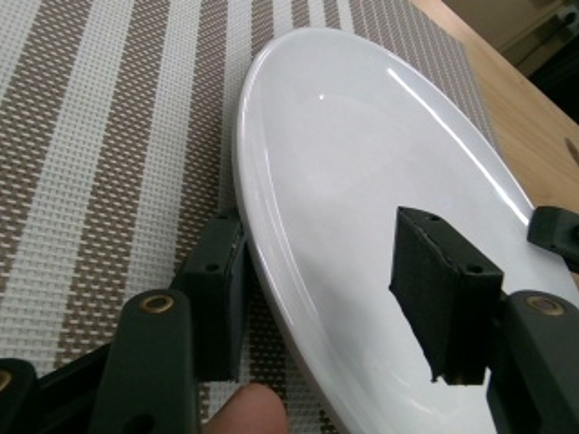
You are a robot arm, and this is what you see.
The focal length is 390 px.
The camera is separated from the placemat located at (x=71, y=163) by 4 inches.
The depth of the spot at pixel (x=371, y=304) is 5 inches.
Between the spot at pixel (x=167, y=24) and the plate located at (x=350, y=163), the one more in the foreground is the spot at pixel (x=167, y=24).
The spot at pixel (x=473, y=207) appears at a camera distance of 8 inches.
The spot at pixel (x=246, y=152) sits 4 inches from the camera.
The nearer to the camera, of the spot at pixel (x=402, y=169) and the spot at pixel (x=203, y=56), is the spot at pixel (x=203, y=56).
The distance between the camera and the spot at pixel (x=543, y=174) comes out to 13 inches.
